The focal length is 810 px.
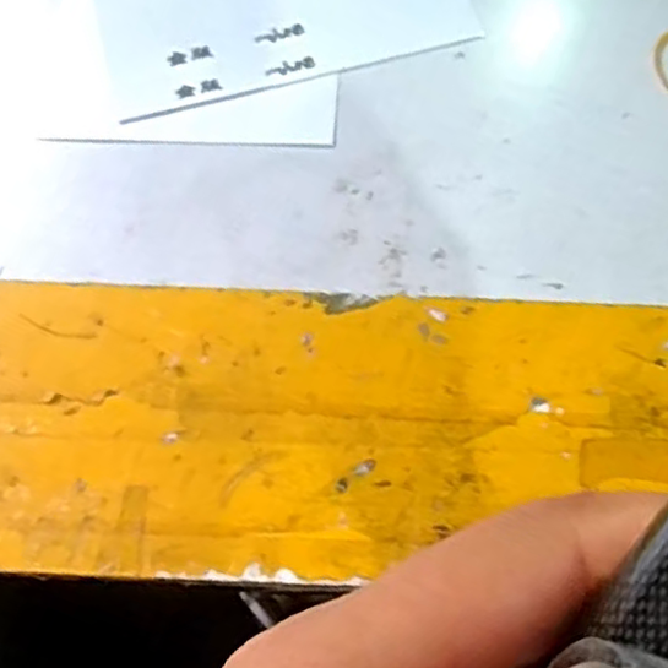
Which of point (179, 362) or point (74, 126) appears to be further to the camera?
point (74, 126)

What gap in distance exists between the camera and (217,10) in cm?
37.7

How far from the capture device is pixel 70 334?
31.8 centimetres

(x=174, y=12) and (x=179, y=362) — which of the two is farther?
(x=174, y=12)

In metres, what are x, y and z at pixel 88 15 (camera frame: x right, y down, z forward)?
(-0.110, -0.144, 0.385)

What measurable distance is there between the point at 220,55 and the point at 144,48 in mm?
34

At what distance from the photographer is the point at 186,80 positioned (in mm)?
364

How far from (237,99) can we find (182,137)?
0.029 meters

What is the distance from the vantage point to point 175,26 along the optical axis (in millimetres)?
375

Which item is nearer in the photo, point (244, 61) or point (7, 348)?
point (7, 348)

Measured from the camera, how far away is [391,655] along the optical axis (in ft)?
0.305

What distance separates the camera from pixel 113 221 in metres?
0.340

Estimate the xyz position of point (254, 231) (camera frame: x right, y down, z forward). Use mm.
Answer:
(-32, -41, 335)

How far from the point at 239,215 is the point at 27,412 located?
4.45 inches

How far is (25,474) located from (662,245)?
0.261 metres

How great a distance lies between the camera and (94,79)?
370 millimetres

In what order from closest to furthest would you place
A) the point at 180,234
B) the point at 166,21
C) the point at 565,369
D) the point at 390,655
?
the point at 390,655 → the point at 565,369 → the point at 180,234 → the point at 166,21

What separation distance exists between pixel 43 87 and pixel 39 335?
12.1 cm

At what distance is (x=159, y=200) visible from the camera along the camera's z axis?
34.2cm

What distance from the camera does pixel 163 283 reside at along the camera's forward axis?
0.326 m

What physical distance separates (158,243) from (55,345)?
0.057m

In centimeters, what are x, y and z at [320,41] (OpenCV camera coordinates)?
(-0.5, -12.9, 36.9)

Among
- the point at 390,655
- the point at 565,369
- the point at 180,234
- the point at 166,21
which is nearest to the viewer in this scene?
the point at 390,655
